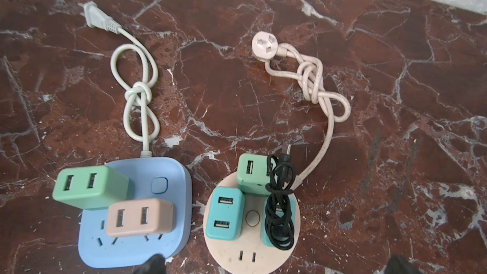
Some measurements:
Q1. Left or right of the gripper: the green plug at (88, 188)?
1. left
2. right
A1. 1. left

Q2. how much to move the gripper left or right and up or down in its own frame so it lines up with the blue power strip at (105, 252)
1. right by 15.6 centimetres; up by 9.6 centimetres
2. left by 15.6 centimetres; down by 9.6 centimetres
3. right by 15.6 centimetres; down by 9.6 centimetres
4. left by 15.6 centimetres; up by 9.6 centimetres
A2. 2. left by 15.6 centimetres; down by 9.6 centimetres

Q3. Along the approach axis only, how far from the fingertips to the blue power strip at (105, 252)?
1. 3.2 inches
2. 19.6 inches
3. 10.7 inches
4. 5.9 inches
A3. 1. 3.2 inches

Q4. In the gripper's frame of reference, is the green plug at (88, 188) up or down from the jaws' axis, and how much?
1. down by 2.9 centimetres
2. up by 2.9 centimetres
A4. 1. down by 2.9 centimetres

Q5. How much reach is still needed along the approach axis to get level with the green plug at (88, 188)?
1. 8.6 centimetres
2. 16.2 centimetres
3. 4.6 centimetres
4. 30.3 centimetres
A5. 1. 8.6 centimetres

